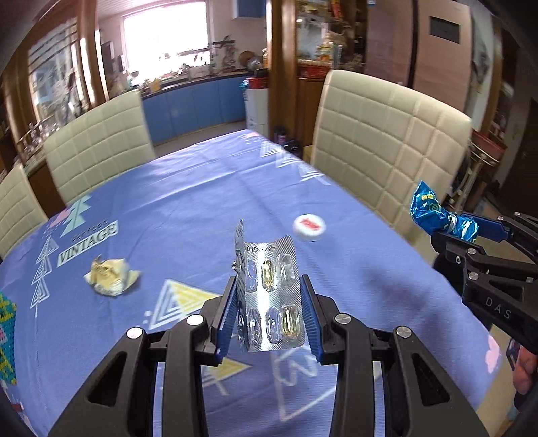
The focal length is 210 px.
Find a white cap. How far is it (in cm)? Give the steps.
Position in the image: (309, 226)
Endpoints: (297, 217), (321, 236)
Size in the image = √((321 − 297)² + (236 − 217)²) = 31 px
True size ≈ 4.1 cm
Depth = focal length × true size / size in the image = 210 × 4.1 / 31 = 27.8 cm
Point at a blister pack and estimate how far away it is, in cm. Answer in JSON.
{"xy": [269, 316], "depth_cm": 11.7}
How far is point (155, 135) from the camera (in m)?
2.385
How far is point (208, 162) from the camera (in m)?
0.421
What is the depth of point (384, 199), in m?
0.448
